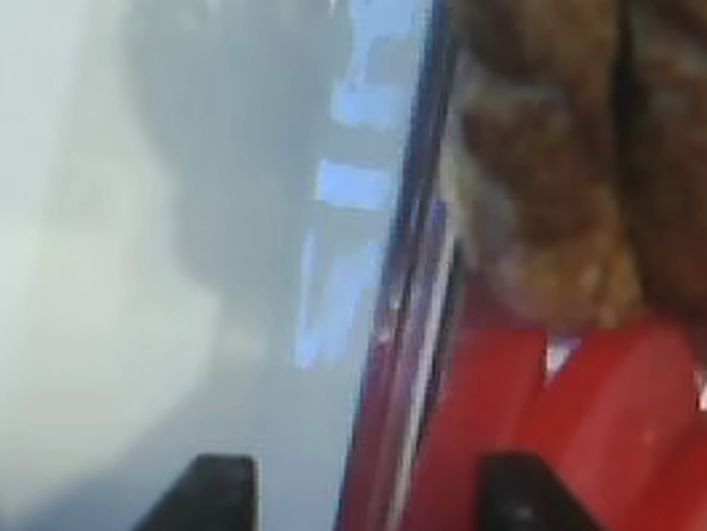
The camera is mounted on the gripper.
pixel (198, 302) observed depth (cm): 17.9
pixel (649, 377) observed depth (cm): 15.2
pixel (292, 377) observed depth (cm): 18.2
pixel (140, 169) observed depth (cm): 17.7
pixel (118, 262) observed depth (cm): 17.7
